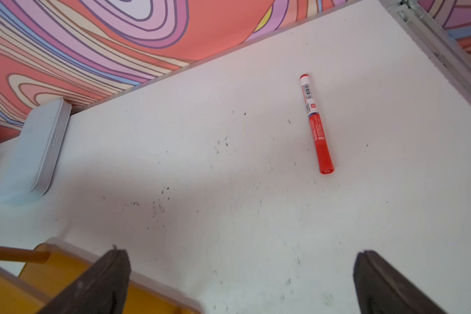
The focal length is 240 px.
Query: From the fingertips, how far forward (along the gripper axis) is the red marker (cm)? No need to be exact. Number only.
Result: 22
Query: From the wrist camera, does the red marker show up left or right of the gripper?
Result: right
